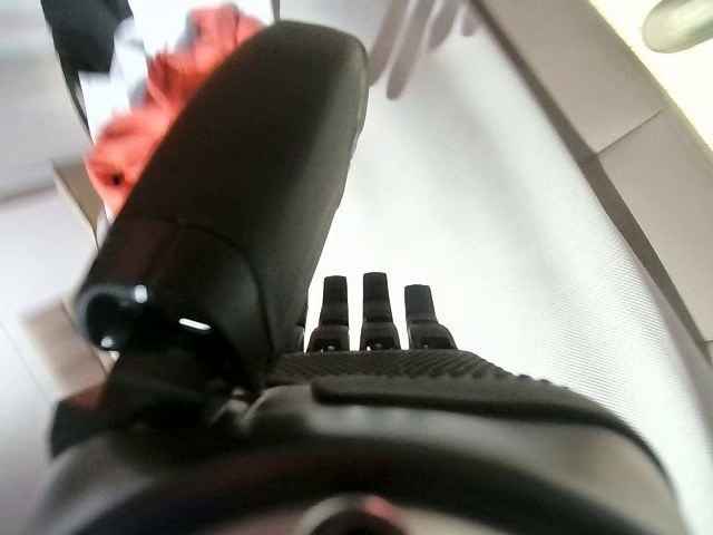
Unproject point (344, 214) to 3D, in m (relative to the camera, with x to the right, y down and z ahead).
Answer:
(0.015, -0.051, 0.338)

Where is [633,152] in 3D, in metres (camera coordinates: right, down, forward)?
(0.279, -0.104, 0.310)

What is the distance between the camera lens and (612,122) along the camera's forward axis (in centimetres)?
31.1

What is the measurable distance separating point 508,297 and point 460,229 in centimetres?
7.3

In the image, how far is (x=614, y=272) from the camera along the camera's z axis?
29.3cm

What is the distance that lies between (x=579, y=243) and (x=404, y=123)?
0.605ft

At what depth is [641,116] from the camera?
305mm

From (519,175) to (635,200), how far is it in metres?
0.124

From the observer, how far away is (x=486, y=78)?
30.5 cm

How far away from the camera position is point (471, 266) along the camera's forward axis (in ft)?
0.994

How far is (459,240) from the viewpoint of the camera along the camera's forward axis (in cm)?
30.2

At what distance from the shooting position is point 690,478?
0.289m

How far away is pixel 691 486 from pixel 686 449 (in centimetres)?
3.4

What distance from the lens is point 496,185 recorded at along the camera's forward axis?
11.68 inches

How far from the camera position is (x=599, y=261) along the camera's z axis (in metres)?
0.293

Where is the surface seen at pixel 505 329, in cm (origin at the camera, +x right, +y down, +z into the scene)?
(15.7, 5.8, 30.4)

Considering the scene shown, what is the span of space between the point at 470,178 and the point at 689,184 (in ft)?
0.661

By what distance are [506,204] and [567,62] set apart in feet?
0.502
